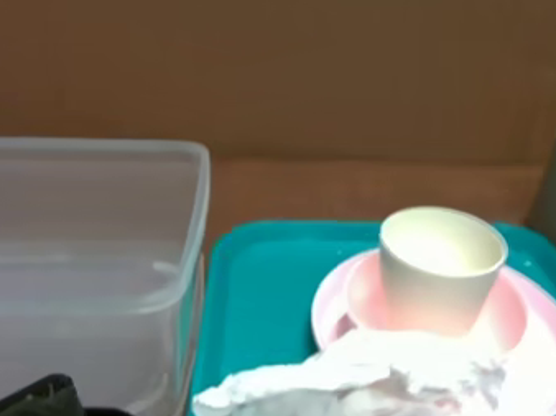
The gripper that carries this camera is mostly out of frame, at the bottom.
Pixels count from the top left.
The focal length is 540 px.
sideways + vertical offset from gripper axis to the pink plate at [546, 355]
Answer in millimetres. 143 millimetres to the right, 176 millimetres down
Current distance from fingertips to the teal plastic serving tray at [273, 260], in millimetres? Roughly 365 millimetres
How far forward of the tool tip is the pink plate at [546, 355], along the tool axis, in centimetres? Roughly 21.6 centimetres
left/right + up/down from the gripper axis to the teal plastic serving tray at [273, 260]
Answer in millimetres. 56 millimetres to the left, 163 millimetres down
